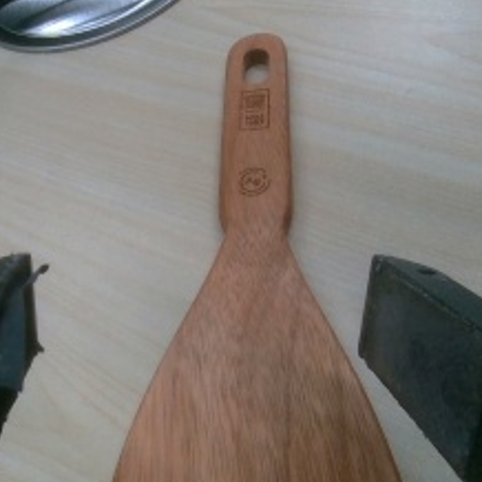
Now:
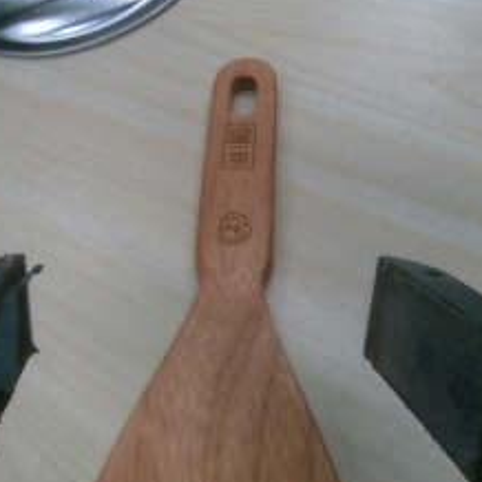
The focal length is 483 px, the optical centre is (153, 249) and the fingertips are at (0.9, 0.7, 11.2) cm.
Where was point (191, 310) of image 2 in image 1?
[217, 256]
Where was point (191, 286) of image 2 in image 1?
[216, 237]
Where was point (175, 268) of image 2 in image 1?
[200, 223]
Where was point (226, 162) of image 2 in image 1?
[243, 124]
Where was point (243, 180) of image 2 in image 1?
[260, 139]
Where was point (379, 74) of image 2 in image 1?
[383, 40]
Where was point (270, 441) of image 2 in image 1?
[299, 366]
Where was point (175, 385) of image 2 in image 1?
[206, 323]
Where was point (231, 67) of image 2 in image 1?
[242, 42]
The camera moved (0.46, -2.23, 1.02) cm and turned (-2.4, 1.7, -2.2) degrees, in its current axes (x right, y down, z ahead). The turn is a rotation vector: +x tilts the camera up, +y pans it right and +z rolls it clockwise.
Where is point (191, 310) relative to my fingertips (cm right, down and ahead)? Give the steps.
Same point in image 1: (217, 256)
Lens distortion: small
Corrected for the turn = (217, 256) rotated by (2.4, -1.7, 2.2) degrees = (203, 238)
Parallax in y = 238 − 310 = -72 px
Pixels from centre = 238 − 249 = -11 px
Depth = (focal length × move down − pixels from centre × move ahead) ÷ parallax = (483 × (-2.23) − (-11) × 1.02) ÷ (-72) = (-1077.09 − (-11.22)) ÷ (-72) = -1065.87 ÷ (-72) = 14.8 cm
Right of the camera = (x − centre x) × depth ÷ focal length = (191 − 153) × 14.8 ÷ 483 = 1.2 cm
Down from the camera = (y − centre y) × depth ÷ focal length = (310 − 249) × 14.8 ÷ 483 = 1.9 cm
Offset = (right, down, depth) − fingertips = (1.2, 1.9, 14.8) − (0.9, 0.7, 11.2) = (0.3, 1.2, 3.6) cm
Between the fingers? no
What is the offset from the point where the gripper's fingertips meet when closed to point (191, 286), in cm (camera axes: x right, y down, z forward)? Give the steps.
Same point in image 1: (216, 237)
Lens distortion: small
Corrected for the turn = (216, 237) rotated by (2.4, -1.7, 2.2) degrees = (202, 219)
Parallax in y = 219 − 286 = -67 px
Pixels from centre = 219 − 249 = -30 px
Depth = (focal length × move down − pixels from centre × move ahead) ÷ parallax = (483 × (-2.23) − (-30) × 1.02) ÷ (-67) = (-1077.09 − (-30.6)) ÷ (-67) = -1046.49 ÷ (-67) = 15.6 cm
Right of the camera = (x − centre x) × depth ÷ focal length = (191 − 153) × 15.6 ÷ 483 = 1.2 cm
Down from the camera = (y − centre y) × depth ÷ focal length = (286 − 249) × 15.6 ÷ 483 = 1.2 cm
Offset = (right, down, depth) − fingertips = (1.2, 1.2, 15.6) − (0.9, 0.7, 11.2) = (0.3, 0.5, 4.4) cm
Between the fingers? no
